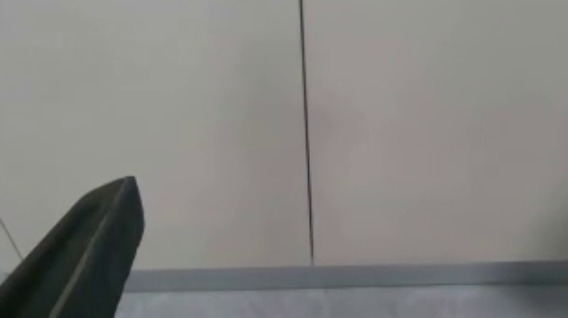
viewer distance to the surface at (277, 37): 64 cm
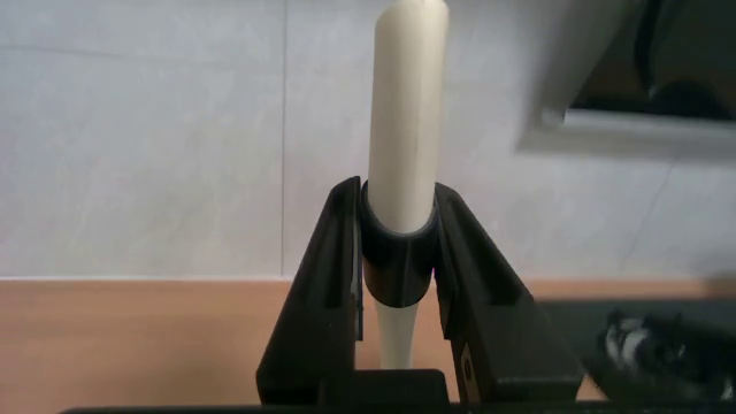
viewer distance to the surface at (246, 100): 61 cm
